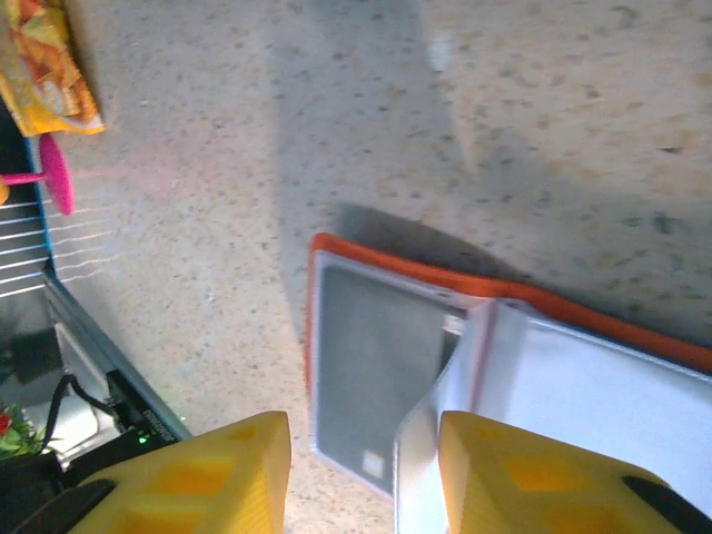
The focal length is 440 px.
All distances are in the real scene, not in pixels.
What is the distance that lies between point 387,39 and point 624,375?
11.3 cm

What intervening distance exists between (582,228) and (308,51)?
11.1 centimetres

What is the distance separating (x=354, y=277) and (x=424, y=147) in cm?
4.6

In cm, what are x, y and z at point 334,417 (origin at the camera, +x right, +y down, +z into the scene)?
(-0.9, 5.7, 17.1)

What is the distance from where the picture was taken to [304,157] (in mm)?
171

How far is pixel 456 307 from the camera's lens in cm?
12.5

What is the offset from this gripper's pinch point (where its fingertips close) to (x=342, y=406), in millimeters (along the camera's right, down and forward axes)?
(-7, 17, 73)

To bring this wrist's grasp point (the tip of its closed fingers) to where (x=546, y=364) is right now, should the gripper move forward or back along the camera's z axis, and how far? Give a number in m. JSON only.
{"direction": "forward", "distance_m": 0.019}

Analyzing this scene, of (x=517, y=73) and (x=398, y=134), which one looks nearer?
(x=517, y=73)

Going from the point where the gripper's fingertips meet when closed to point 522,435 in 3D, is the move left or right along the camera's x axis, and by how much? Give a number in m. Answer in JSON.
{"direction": "right", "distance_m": 0.028}

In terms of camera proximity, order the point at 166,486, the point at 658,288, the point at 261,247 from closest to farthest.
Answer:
1. the point at 166,486
2. the point at 658,288
3. the point at 261,247

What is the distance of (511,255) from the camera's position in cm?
12.4

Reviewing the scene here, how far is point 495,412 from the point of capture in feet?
0.413

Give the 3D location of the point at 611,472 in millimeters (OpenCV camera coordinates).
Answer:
(38, 30, 64)

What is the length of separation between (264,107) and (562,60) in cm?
11.7

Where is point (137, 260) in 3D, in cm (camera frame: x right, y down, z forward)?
(-16.2, -0.8, 31.9)

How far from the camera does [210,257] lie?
242mm

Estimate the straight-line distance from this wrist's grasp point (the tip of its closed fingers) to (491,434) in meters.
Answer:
0.028

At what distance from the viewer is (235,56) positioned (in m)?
0.183

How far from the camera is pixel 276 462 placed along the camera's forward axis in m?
0.081

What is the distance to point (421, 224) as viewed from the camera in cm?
14.2

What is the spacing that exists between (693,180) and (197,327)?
10.29 inches

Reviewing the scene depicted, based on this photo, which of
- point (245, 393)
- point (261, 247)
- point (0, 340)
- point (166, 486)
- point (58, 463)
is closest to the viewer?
point (166, 486)

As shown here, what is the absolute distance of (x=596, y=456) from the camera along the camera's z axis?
0.069 metres

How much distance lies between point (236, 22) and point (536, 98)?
13.0 centimetres

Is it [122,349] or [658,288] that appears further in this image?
[122,349]

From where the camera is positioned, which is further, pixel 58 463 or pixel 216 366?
pixel 58 463
